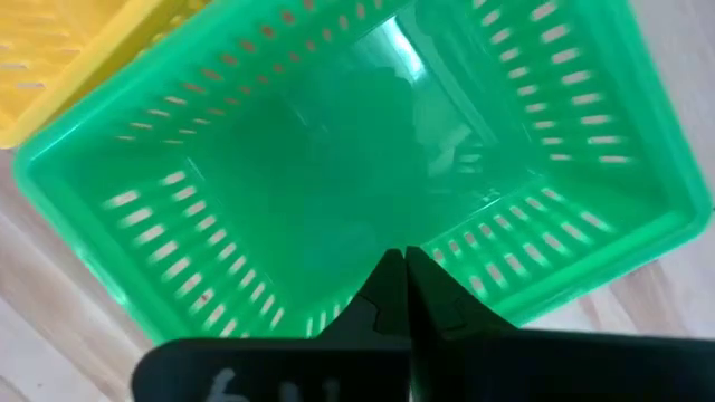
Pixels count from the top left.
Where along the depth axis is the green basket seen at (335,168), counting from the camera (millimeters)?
~171 mm
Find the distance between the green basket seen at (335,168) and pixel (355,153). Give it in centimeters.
~1.2 cm
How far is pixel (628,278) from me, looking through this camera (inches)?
~8.5 in
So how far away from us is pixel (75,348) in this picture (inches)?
~9.0 in
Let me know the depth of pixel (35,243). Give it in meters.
~0.210 m
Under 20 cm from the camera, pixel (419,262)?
yes
